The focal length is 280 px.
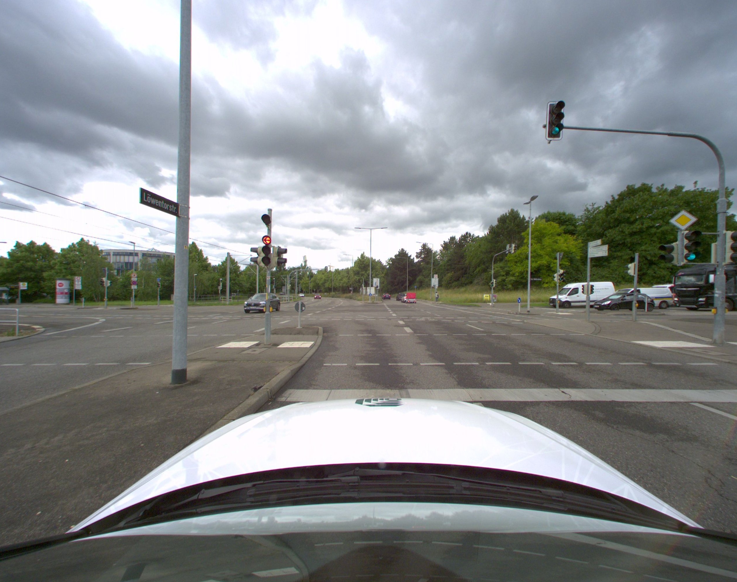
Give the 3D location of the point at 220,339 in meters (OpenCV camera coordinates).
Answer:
(-4.92, 1.59, 9.55)

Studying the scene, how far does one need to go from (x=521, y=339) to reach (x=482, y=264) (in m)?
52.7

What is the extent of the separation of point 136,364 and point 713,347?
1398 centimetres

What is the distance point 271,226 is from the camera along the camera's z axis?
826 centimetres

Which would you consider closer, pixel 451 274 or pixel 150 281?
pixel 150 281

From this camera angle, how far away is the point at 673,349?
6947 millimetres

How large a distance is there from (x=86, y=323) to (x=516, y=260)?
172 ft

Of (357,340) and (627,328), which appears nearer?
(357,340)

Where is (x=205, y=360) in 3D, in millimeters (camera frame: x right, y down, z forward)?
(-3595, 1524, 6339)

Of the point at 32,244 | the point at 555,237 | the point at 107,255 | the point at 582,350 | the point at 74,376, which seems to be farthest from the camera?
the point at 107,255

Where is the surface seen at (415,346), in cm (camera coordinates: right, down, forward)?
(132, 153, 786)

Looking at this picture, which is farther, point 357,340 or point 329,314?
point 329,314

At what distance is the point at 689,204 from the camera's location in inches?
1571

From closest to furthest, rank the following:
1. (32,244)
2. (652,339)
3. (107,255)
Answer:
(652,339) → (32,244) → (107,255)

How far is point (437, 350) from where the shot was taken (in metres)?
7.37

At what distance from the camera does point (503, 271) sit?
48131 millimetres

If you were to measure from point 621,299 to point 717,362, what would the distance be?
20.1 metres

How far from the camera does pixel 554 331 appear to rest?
10.6 m

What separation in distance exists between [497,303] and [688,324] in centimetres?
2411

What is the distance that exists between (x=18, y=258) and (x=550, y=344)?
82308mm

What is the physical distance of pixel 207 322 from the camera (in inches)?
612

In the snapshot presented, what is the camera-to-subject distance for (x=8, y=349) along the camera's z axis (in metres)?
8.26

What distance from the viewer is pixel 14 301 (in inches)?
2192
